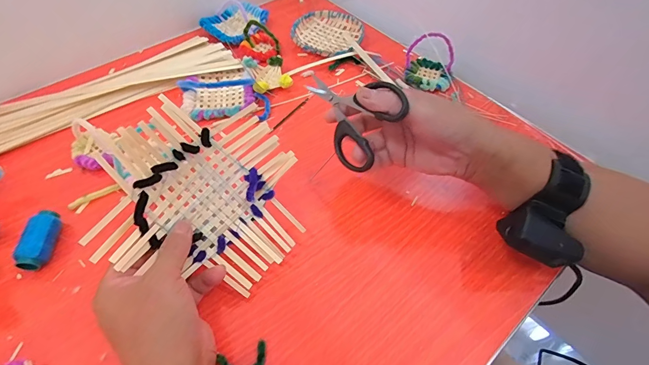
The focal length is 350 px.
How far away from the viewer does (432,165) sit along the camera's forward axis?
32.7cm

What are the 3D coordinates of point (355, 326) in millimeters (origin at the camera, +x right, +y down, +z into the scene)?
(27, 126, 303)

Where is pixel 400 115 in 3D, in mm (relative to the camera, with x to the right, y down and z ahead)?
(63, -55, 285)

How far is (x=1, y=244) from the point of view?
1.092 feet

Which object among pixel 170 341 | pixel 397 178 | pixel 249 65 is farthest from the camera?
pixel 249 65

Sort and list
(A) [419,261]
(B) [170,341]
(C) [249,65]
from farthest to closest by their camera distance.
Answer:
1. (C) [249,65]
2. (A) [419,261]
3. (B) [170,341]

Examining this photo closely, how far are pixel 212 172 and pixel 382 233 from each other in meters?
0.177

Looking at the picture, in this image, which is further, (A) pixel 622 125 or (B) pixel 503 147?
(A) pixel 622 125

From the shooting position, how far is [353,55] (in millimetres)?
503

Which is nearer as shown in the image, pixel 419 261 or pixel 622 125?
pixel 419 261

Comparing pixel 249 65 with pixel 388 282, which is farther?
pixel 249 65

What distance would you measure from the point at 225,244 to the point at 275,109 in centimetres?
21.1

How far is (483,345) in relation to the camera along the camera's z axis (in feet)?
0.960

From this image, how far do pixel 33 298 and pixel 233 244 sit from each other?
18.5cm

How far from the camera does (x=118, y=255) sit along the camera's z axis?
0.259 meters

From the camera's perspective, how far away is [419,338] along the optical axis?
0.298m

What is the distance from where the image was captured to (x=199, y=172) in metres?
0.302

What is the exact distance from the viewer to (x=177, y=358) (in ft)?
0.713

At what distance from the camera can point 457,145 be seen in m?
0.293

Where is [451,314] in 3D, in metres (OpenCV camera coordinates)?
(0.114, 0.118, 0.310)

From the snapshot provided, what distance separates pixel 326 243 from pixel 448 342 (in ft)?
0.451

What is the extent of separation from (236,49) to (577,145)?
0.541 metres
